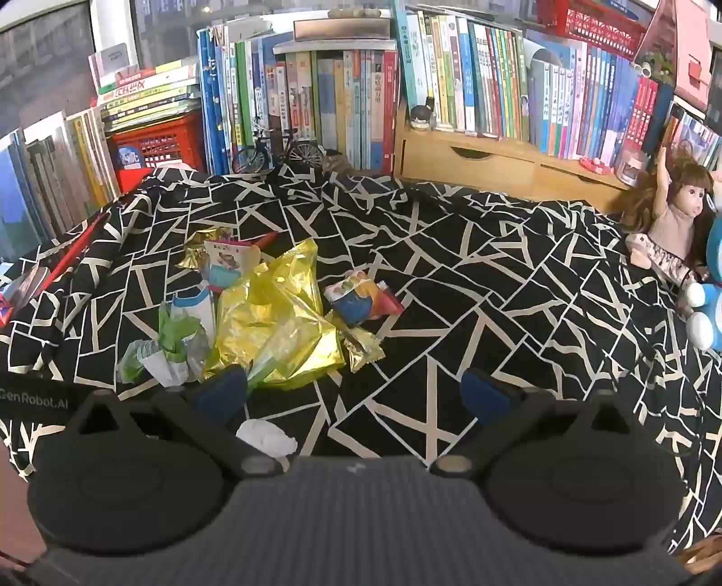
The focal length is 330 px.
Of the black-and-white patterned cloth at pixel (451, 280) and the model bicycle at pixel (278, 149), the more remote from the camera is the model bicycle.
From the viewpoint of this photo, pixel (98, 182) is 512 mm away.
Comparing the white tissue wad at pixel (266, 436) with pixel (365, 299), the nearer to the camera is the white tissue wad at pixel (266, 436).
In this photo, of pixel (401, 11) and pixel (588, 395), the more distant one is pixel (401, 11).
